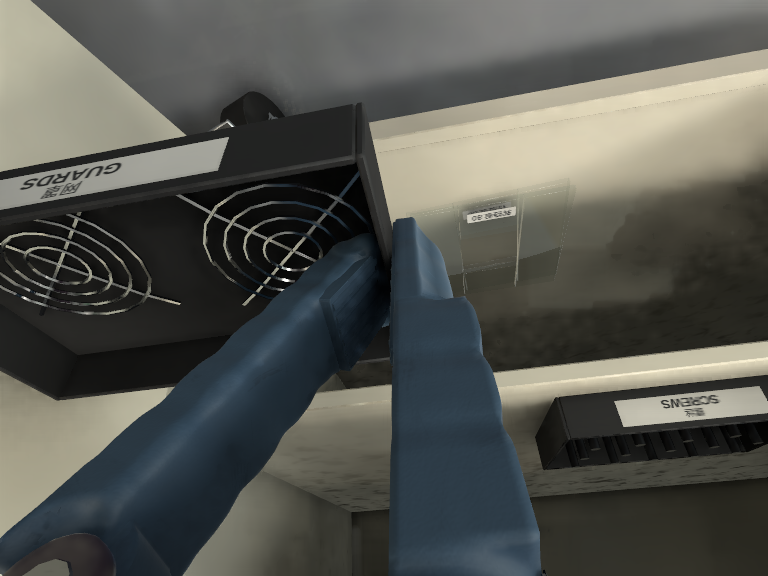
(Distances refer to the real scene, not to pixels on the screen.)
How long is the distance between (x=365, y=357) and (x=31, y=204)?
14.4 cm

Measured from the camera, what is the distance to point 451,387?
0.088 m

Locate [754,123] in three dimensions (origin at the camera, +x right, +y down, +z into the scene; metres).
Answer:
(0.401, -0.178, 0.462)

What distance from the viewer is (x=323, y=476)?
0.587 metres

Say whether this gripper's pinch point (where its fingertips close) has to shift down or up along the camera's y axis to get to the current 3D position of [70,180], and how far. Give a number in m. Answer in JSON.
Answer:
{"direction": "up", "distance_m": 0.021}

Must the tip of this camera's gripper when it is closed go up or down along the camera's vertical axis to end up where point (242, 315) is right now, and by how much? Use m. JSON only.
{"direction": "down", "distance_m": 0.029}

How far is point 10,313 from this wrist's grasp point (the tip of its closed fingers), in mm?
197

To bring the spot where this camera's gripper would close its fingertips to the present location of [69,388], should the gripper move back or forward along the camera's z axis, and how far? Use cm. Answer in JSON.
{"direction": "forward", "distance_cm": 4.3}

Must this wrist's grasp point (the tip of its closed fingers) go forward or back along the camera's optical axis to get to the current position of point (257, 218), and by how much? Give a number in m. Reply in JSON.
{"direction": "back", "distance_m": 0.020}

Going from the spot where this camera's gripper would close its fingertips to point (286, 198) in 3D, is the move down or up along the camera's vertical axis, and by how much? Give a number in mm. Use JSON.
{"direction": "up", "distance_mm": 20}

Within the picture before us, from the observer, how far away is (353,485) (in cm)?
65.8

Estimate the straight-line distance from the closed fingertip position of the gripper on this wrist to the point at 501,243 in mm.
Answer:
450

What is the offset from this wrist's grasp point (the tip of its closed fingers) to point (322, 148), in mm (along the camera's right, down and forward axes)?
(-24, -27, -67)

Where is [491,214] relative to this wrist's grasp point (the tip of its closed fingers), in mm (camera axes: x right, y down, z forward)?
(129, -78, 342)

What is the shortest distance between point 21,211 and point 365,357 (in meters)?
0.145

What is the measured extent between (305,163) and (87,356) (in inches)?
8.26

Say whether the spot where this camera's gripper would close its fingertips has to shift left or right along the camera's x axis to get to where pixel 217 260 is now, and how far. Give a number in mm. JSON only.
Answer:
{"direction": "left", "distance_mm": 81}

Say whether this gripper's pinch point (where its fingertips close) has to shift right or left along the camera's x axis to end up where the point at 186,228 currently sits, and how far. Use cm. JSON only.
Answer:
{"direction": "left", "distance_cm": 8.8}

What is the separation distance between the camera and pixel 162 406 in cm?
10.5

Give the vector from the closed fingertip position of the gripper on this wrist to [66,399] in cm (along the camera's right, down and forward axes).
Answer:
(-18.1, 7.6, 4.2)
